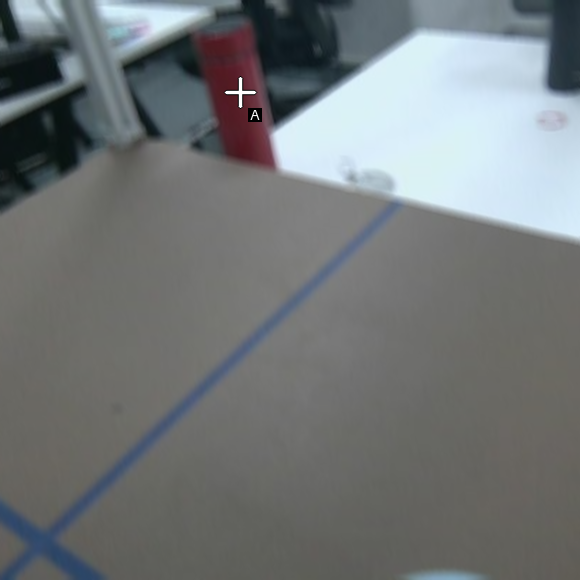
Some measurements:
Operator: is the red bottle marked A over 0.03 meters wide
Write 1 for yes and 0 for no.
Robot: 1
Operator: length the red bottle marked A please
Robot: 0.156 meters.
